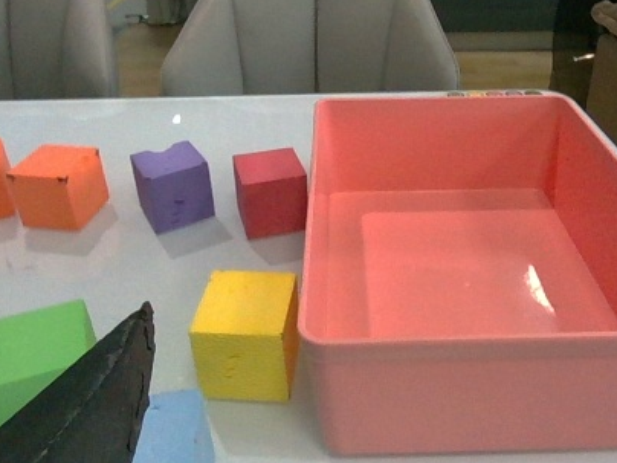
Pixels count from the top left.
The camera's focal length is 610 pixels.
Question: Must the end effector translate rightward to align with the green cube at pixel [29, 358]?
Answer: No

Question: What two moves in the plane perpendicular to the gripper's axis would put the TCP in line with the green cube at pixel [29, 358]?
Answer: Left by 0.189 m, down by 0.202 m

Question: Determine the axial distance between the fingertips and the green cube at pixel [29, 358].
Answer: 0.182 m

